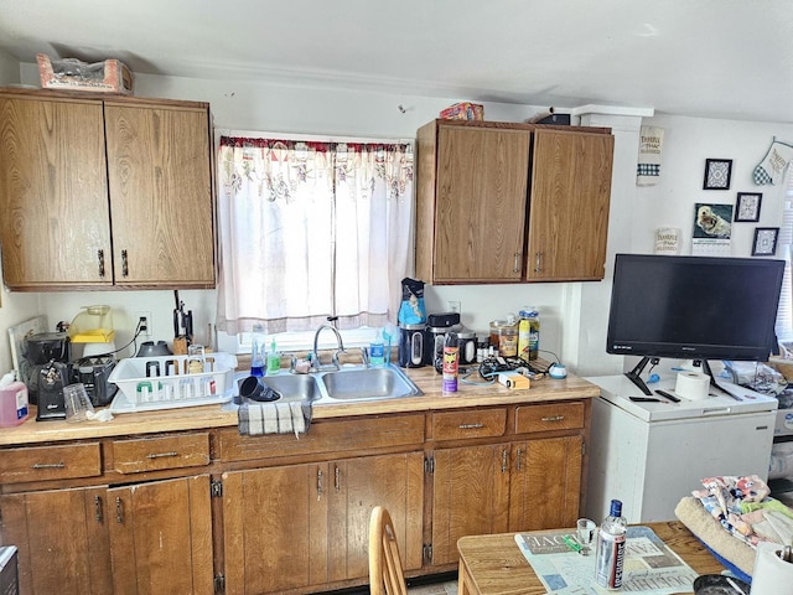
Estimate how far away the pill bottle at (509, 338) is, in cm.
285.0
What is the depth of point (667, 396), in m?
2.504
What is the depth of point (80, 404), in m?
1.962
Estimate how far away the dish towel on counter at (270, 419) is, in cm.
201.2
